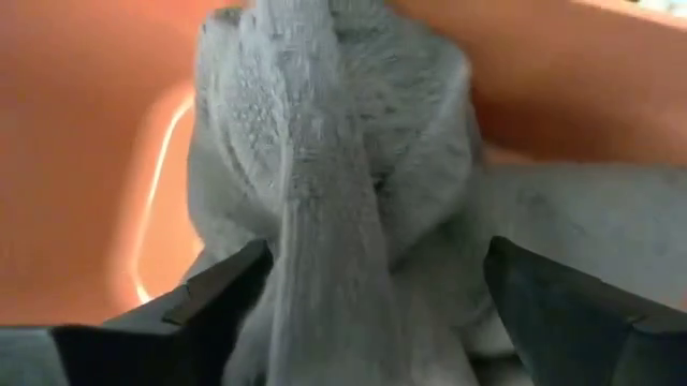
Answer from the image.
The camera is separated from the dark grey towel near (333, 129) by 3 inches.
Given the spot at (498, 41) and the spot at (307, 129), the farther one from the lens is the spot at (498, 41).
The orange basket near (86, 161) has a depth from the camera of 7 inches.
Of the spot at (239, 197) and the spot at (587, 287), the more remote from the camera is the spot at (239, 197).
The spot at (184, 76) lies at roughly 7 inches from the camera.
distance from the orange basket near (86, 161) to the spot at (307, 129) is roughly 6 inches
